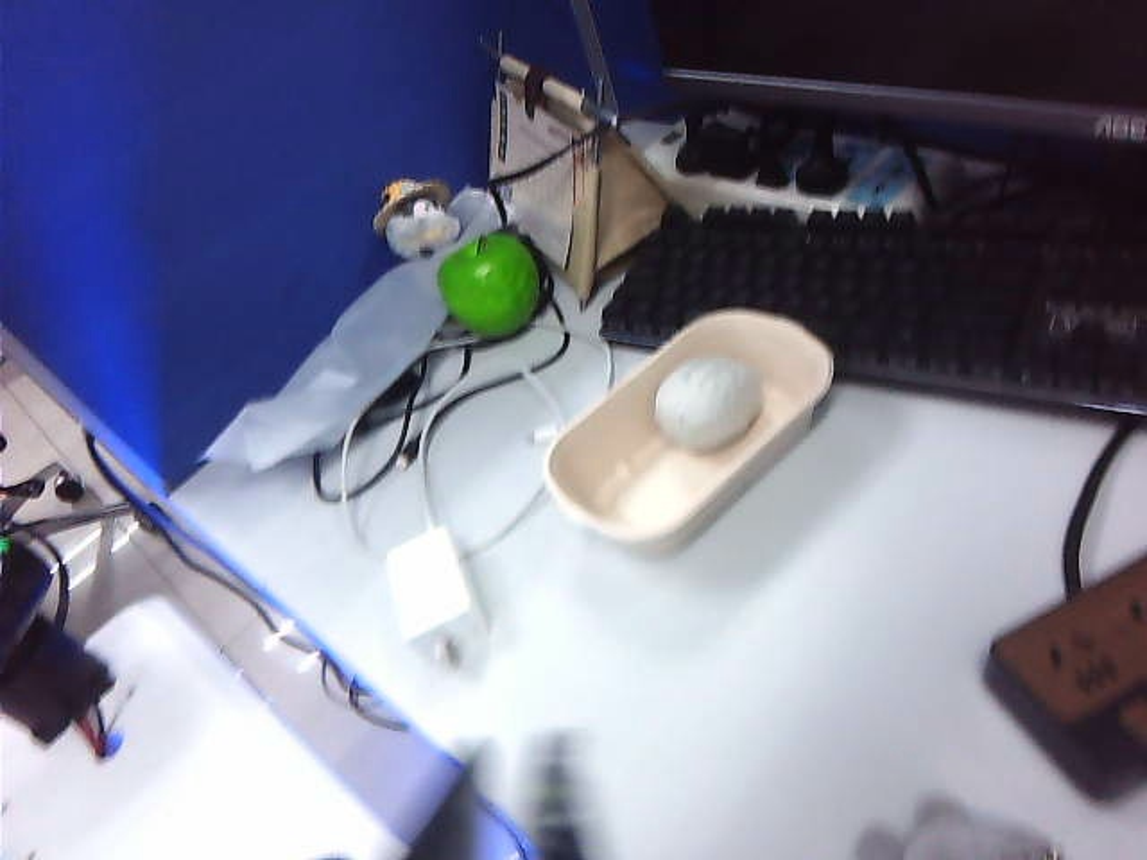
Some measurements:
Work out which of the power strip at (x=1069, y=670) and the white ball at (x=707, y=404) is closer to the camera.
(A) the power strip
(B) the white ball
A

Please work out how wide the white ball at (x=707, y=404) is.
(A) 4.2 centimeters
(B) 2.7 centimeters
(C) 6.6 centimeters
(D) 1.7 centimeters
C

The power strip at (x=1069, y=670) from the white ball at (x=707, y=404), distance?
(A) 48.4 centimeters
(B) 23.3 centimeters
B

